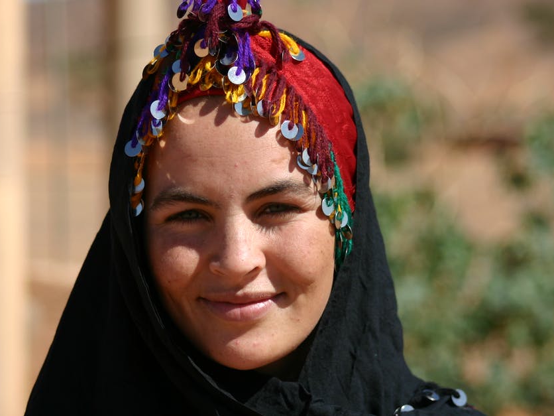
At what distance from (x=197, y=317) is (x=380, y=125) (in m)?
4.61

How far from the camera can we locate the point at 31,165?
28.3 meters

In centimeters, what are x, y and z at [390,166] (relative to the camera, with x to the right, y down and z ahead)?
(75, -27, 618)

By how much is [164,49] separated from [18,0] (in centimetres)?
225

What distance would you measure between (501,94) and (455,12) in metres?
43.5

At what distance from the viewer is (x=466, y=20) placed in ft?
159

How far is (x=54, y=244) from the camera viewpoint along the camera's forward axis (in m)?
14.4

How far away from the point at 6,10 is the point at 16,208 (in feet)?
2.51

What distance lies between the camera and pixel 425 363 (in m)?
5.59

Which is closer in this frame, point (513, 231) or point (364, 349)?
point (364, 349)

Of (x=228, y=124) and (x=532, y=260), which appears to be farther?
(x=532, y=260)

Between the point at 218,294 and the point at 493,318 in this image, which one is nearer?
the point at 218,294

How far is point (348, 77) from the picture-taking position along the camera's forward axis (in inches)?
257

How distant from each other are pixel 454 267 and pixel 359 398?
4.07 m

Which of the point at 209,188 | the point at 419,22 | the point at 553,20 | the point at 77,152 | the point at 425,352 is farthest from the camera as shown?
the point at 419,22

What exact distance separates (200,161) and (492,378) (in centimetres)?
456

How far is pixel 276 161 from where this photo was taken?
5.24ft

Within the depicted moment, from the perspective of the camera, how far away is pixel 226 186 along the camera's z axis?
5.14ft

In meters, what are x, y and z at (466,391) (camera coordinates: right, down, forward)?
(1.15, 1.12, 5.71)

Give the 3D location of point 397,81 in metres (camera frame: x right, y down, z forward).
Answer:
(0.78, -0.82, 6.07)

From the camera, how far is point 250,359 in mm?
1607

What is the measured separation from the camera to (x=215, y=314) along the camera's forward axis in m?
1.61

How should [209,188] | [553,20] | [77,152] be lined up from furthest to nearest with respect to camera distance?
[77,152] > [553,20] > [209,188]
